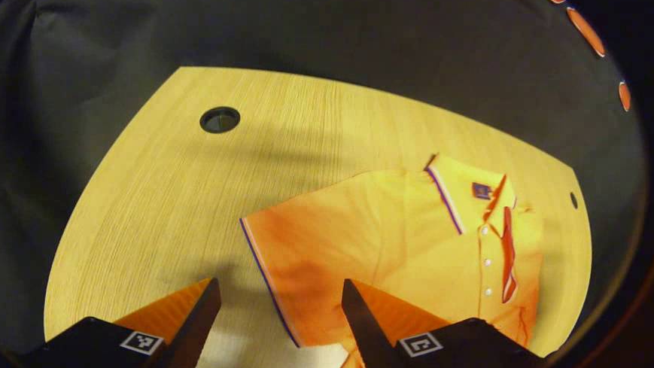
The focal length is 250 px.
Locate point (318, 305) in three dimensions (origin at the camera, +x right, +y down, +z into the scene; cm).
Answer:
(-0.3, 12.1, 18.9)

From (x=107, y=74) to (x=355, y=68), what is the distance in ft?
1.533

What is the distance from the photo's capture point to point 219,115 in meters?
0.296

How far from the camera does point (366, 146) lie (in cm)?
31.3

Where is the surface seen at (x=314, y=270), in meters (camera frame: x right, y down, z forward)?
(-0.009, 0.090, 0.208)

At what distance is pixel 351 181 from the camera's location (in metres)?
0.270

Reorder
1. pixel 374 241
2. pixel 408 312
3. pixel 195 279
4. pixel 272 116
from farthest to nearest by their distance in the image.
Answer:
1. pixel 272 116
2. pixel 374 241
3. pixel 195 279
4. pixel 408 312

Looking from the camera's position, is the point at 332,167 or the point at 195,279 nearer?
the point at 195,279

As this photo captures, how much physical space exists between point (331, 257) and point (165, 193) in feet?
0.623

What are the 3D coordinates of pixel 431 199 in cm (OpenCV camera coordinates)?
(13.1, 2.2, 28.0)

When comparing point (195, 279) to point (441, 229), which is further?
point (441, 229)

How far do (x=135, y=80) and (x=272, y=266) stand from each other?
45.7 centimetres

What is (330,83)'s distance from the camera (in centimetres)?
38.1

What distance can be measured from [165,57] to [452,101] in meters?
0.529

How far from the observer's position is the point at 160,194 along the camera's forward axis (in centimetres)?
21.4

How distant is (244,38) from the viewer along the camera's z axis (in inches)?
11.34

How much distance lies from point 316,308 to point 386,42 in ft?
1.267

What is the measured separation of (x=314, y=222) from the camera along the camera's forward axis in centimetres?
23.5

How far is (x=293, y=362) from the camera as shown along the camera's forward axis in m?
0.154

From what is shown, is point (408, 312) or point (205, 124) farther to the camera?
point (205, 124)

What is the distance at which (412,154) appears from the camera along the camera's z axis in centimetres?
32.4

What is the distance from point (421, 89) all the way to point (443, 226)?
26.7 cm

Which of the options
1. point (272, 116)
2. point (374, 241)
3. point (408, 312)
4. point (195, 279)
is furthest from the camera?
point (272, 116)
